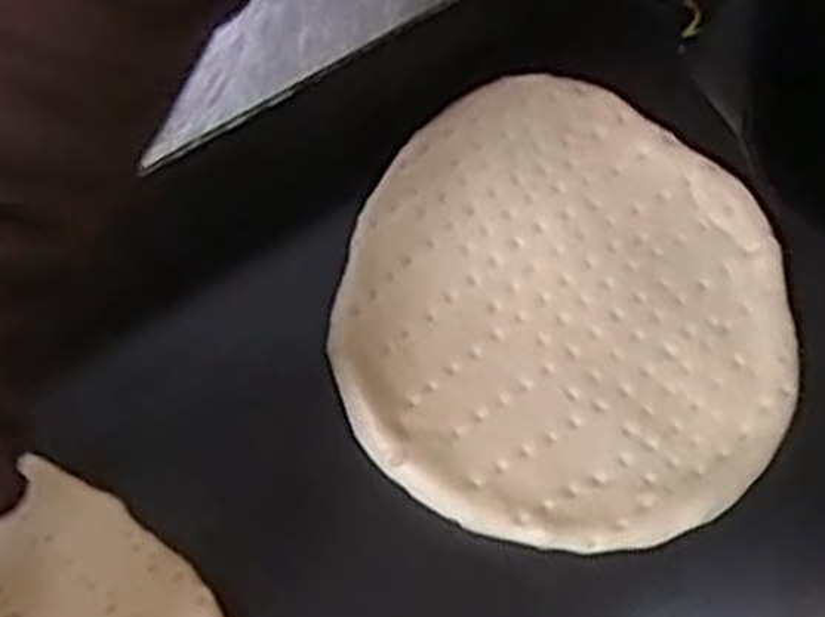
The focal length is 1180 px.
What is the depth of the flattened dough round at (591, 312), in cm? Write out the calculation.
Edges: (563, 77), (563, 551)
True span ~ 14.0 cm
Apparent span = 551 - 77 = 474 px
Distance = focal length * true span / apparent span = 1180 * 14.0 / 474 = 34.9 cm
